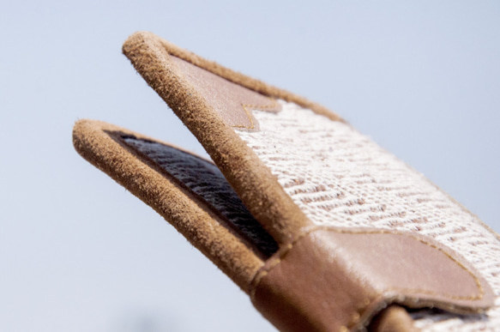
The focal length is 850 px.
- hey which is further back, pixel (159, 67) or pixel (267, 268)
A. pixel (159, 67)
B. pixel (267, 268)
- A
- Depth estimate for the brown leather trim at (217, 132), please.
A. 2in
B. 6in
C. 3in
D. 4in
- B
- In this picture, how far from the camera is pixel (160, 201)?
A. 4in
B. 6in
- B
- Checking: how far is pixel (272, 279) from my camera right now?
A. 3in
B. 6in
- B
